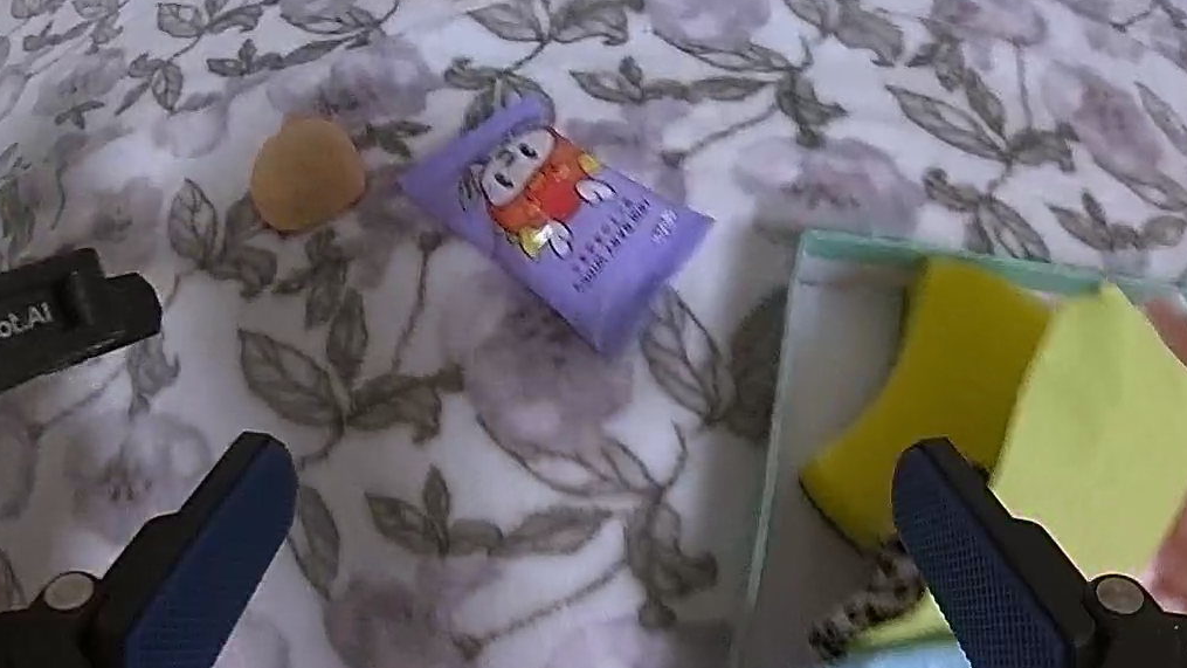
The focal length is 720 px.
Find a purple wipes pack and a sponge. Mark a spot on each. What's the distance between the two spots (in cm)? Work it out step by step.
Purple wipes pack: at (584, 234), depth ≈ 24.7 cm
Sponge: at (973, 330), depth ≈ 20.3 cm
Offset across the image ≈ 12.7 cm
Depth offset = 24.7 − 20.3 = 4.4 cm
Distance = √(offset across the image² + depth offset²) = √(12.7² + 4.4²) = 13.4 cm
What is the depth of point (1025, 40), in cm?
31.3
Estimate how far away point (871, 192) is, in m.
0.274
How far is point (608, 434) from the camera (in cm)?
23.0
